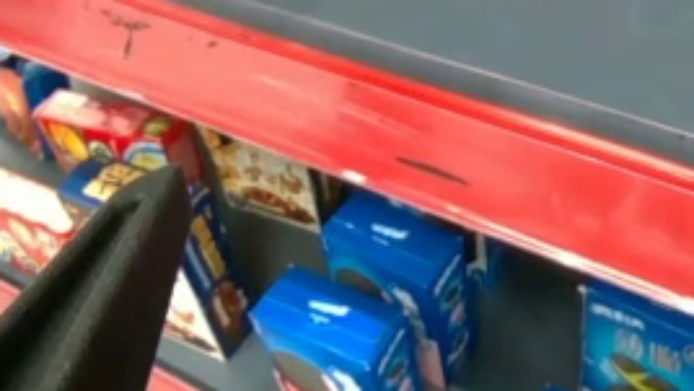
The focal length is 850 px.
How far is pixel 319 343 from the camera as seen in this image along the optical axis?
0.553 metres

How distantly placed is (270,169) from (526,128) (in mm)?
556

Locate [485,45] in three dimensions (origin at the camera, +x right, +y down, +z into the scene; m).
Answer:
(0.046, -0.049, 0.273)

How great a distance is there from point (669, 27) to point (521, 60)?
5.0cm

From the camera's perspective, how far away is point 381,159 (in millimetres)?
290

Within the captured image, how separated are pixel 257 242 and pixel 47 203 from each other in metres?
0.194

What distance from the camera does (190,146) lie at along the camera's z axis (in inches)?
29.73

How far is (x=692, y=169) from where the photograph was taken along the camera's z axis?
0.228m

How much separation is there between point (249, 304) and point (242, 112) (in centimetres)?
45.5

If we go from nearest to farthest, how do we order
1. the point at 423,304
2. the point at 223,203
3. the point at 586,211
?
the point at 586,211
the point at 423,304
the point at 223,203

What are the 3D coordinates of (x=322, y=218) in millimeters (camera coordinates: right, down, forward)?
(-21, 23, 809)

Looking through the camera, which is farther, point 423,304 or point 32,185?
point 32,185

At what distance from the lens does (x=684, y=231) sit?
0.761ft

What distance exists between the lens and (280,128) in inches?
12.27

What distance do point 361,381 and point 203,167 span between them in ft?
1.034

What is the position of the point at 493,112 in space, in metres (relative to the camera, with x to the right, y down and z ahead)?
(0.045, -0.025, 0.256)

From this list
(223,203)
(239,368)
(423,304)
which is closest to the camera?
(423,304)

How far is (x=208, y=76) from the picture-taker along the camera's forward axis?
0.323 metres

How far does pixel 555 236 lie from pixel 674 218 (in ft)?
0.132

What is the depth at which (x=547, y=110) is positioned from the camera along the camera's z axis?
25.3cm

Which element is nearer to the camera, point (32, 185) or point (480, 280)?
point (480, 280)

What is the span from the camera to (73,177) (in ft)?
2.127

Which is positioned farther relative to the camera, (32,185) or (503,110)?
(32,185)
